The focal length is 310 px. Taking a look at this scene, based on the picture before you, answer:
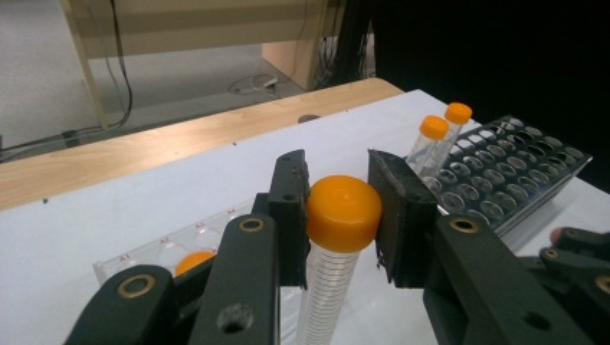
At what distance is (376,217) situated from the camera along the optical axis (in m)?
0.090

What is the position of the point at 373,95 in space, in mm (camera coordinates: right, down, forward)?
(133, -149, 605)

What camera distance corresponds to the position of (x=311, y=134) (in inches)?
17.29

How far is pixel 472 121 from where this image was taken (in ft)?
1.767

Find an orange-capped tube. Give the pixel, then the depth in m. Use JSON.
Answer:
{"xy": [340, 237], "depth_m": 0.088}

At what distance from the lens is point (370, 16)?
142.7 centimetres

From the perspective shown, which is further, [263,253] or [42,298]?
[42,298]

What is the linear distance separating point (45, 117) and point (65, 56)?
0.702 metres

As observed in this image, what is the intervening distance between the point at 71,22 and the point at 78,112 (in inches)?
20.94

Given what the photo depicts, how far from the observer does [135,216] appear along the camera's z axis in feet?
0.969

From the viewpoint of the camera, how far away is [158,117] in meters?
1.587

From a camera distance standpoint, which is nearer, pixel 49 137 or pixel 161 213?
pixel 161 213

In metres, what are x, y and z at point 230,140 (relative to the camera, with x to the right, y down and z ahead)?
(-0.103, -0.045, 0.437)

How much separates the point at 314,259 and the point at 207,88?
1.958m

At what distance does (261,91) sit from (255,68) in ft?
1.111

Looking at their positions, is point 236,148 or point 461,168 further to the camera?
point 236,148

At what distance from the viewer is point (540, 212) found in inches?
15.07

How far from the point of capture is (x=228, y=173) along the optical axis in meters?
0.358
